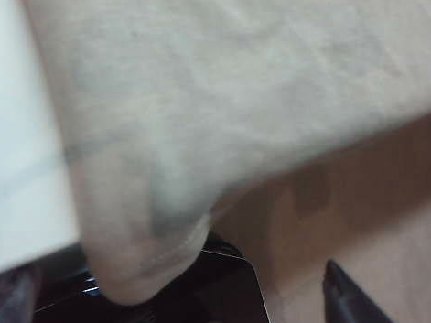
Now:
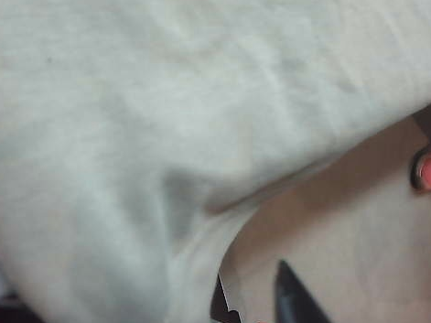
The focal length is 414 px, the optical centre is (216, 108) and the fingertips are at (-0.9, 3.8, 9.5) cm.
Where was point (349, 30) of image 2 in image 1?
[392, 19]
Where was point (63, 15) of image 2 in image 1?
out of view
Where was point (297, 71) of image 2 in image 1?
[345, 55]
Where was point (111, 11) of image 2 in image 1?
out of view
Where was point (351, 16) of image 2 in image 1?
[394, 6]
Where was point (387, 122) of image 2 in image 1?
out of view
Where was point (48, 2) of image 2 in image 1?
out of view
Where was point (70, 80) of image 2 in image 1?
[151, 51]
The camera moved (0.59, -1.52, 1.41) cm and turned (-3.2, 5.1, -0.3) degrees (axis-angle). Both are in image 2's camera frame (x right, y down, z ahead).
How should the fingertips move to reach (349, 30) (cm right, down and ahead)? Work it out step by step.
In image 1: (392, 19)
Lens distortion: small
Without the rotation = (392, 19) rotated by (3.2, -5.1, 0.3) degrees = (352, -1)
Shift in y = -1 - 30 = -31 px
Pixels from centre = -1 - 108 = -109 px
Depth = (focal length * move down - pixels from centre * move ahead) / shift = (414 * (-1.52) - (-109) * 1.41) / (-31) = (-629.28 - (-153.69)) / (-31) = -475.59 / (-31) = 15.3 cm
Right of the camera = (x - centre x) * depth / focal length = (349 - 216) * 15.3 / 414 = 4.9 cm
Down from the camera = (y - centre y) * depth / focal length = (30 - 108) * 15.3 / 414 = -2.9 cm
From the fingertips = (right, down, depth) - fingertips = (4.9, -2.9, 15.3) - (-0.9, 3.8, 9.5) = (5.8, -6.7, 5.8) cm
Between the fingers? no
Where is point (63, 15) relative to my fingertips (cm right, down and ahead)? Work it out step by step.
In image 1: out of view, so can't triangulate
Estimated depth ≈ 9.4 cm
Right of the camera = (x - centre x) * depth / focal length = (63 - 216) * 9.4 / 414 = -3.5 cm
Down from the camera = (y - centre y) * depth / focal length = (15 - 108) * 9.4 / 414 = -2.1 cm
From the fingertips = (right, down, depth) - fingertips = (-3.5, -2.1, 9.4) - (-0.9, 3.8, 9.5) = (-2.6, -5.9, -0.1) cm
Between the fingers? no
